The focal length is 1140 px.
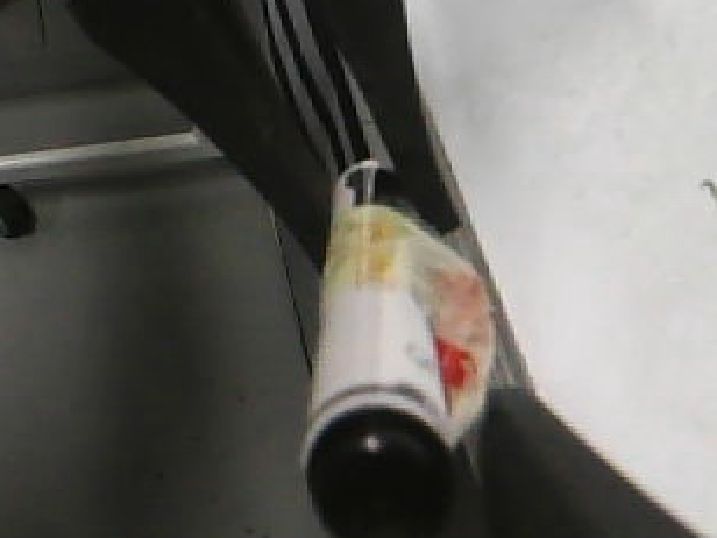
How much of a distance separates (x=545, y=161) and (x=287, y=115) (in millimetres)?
109

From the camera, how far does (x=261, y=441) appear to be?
1.26m

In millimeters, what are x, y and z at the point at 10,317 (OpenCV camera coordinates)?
(-405, 59, 1306)

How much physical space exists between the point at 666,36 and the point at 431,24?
0.08m

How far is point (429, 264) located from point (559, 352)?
115 mm

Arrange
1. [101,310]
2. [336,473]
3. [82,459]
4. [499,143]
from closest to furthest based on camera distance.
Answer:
[336,473] < [499,143] < [82,459] < [101,310]

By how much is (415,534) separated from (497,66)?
0.21 m

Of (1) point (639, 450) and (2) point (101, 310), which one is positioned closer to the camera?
(1) point (639, 450)

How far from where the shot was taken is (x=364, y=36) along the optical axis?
19.4cm

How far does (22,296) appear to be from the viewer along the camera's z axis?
4.331 ft

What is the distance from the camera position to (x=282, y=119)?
20.2 cm

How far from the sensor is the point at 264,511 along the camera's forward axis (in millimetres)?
1221

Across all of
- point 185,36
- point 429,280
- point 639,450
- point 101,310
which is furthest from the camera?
point 101,310

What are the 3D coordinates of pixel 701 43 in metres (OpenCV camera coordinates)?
(0.080, -0.053, 0.275)

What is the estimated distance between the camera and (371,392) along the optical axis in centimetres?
12.6

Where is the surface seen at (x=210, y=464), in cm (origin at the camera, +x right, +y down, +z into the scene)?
(-16.0, 21.0, 124.3)

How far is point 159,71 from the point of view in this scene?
0.635 ft

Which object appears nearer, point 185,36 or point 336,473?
point 336,473

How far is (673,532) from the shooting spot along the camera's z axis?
0.287ft

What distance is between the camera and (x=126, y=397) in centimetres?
127.3

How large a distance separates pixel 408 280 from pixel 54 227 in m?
1.26

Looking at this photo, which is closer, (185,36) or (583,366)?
(185,36)

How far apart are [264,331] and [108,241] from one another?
0.23 metres
